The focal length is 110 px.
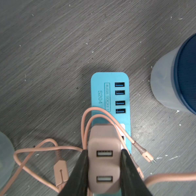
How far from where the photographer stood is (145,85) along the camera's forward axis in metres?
0.167

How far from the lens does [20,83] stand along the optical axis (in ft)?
0.490

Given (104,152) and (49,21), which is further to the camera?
(49,21)

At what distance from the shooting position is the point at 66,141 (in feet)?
0.510

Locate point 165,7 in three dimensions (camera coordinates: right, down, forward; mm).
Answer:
(111, -138, 168)

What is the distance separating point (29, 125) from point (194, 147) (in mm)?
255

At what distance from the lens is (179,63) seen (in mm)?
112

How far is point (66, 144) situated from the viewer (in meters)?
0.155

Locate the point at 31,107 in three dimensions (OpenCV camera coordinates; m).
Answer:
(-0.089, 0.012, 0.151)

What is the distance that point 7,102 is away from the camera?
0.486 ft

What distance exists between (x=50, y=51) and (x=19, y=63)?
0.043 m

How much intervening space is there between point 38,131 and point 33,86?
0.188 feet

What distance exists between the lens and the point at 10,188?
0.488 feet

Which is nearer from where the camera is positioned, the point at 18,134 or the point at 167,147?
the point at 18,134

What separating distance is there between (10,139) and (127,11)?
23.7cm

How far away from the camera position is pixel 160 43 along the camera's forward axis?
168 mm

